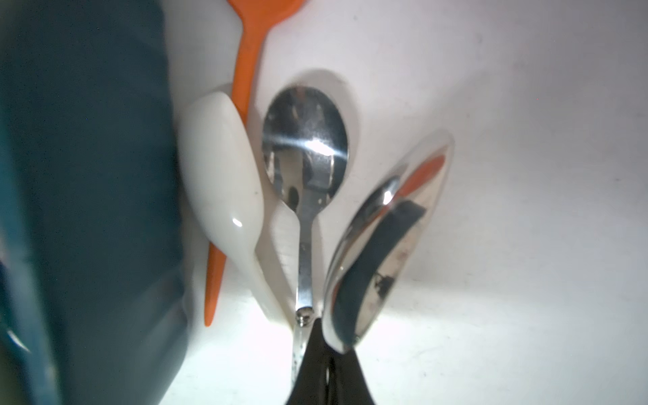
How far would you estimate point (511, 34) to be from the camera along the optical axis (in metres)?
0.090

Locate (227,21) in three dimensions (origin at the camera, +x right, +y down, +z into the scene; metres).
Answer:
(-0.036, -0.064, 0.086)

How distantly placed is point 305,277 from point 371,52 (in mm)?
95

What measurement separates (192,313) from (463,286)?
0.135 m

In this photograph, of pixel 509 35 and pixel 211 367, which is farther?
pixel 211 367

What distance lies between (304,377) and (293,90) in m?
0.087

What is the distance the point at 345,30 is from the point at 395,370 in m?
0.153

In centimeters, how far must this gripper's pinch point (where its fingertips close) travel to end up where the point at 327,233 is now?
3.9

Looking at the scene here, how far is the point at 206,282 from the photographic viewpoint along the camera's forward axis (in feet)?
0.354

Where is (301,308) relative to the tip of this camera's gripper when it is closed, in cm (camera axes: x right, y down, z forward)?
(-1.1, -0.3, 1.4)

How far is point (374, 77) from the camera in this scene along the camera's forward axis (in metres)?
0.092

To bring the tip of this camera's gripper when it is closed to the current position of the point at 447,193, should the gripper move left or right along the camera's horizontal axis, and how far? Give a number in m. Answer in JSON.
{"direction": "right", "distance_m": 0.055}

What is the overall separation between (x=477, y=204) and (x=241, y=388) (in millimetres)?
149

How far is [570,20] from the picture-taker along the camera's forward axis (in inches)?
3.52

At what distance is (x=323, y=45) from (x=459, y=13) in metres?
0.054

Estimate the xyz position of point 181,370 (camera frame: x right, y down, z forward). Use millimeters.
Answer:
(-75, 84, 121)

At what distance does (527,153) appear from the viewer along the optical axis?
0.099 m

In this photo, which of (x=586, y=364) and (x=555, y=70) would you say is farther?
(x=586, y=364)

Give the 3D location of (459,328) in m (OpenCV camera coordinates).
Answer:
(0.069, 0.060, 0.116)

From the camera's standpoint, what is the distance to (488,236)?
4.17 inches

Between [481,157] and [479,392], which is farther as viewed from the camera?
[479,392]

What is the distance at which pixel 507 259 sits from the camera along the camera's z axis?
0.354 ft

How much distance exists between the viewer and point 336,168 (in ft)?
0.291

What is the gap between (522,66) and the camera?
93 mm

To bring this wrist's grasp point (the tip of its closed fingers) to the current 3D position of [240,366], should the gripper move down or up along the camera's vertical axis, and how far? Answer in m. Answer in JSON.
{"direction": "down", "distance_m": 0.031}
